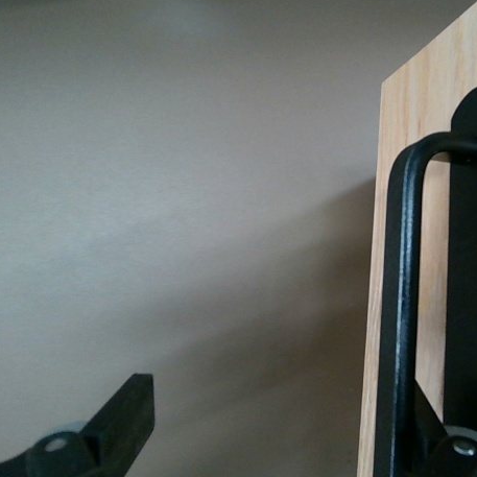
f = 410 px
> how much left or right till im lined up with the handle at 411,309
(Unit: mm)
46 mm right
